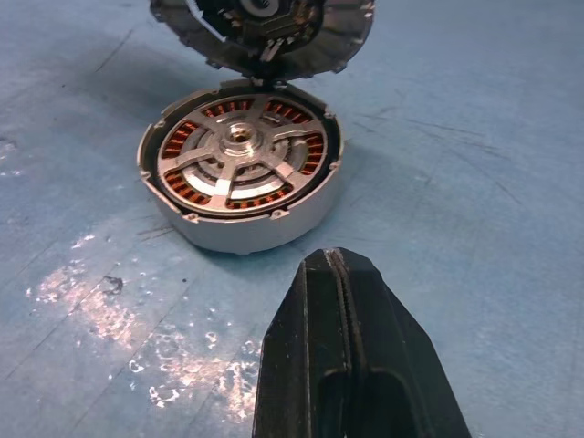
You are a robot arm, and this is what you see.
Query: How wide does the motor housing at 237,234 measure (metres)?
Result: It measures about 0.091 metres.
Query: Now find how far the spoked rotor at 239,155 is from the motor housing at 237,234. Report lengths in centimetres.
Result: ~4.2 centimetres
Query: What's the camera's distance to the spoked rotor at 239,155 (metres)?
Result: The spoked rotor at 239,155 sits about 0.169 metres away.
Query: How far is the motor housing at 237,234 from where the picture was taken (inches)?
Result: Maybe 5.9 inches.
